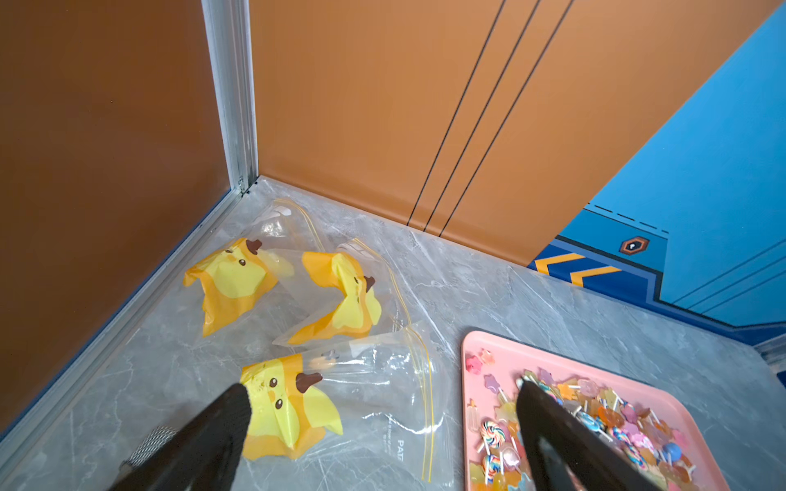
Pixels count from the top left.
Question: After a 0.4 m push forward along its pointing axis, is the end effector still shy of the pink tray at 517,356?
Answer: no

Question: How far away is the ziploc bag at 236,277 from the hand's fingertips?
Answer: 0.241 m

Question: How far must the arm move sideways so the gripper is aligned with the pink tray at 517,356?
Answer: 0.201 m to the right

